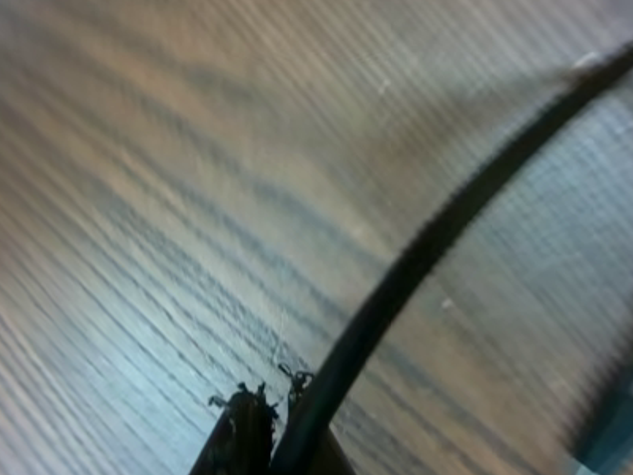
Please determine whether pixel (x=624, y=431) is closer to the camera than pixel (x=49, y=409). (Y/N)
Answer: Y.
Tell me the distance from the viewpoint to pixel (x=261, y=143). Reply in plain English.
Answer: As far as I can tell, pixel (x=261, y=143) is 0.154 meters from the camera.
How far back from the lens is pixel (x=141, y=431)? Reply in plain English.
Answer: In this image, the depth of pixel (x=141, y=431) is roughly 0.173 meters.
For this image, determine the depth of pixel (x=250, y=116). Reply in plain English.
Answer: Looking through the camera, pixel (x=250, y=116) is about 0.153 meters away.
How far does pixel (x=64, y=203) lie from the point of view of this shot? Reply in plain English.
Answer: Relative to the camera, pixel (x=64, y=203) sits at a depth of 0.169 meters.
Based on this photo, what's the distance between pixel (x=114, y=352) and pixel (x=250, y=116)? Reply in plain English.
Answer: The vector from pixel (x=114, y=352) to pixel (x=250, y=116) has a length of 0.092 meters.
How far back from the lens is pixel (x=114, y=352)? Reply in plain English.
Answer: The depth of pixel (x=114, y=352) is 0.172 meters.
